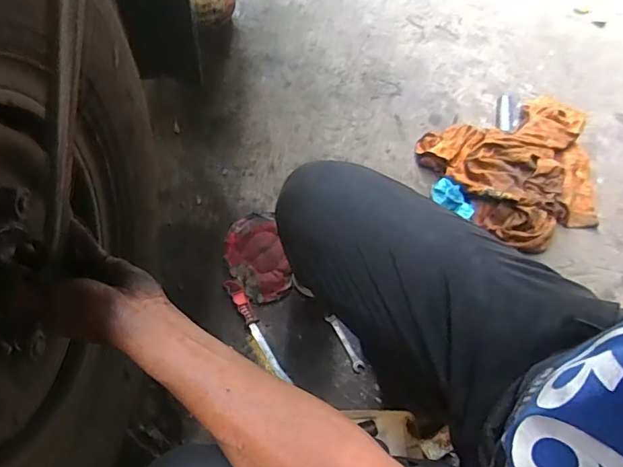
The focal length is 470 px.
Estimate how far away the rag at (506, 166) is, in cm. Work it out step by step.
Opposite edges: (419, 166), (584, 113)
Actual span ≈ 34.7 cm
Span in the image = √((584 − 419)² + (166 − 113)²) = 173 px
Distance = focal length × actual span / span in the image = 470 × 34.7 / 173 = 94.3 cm
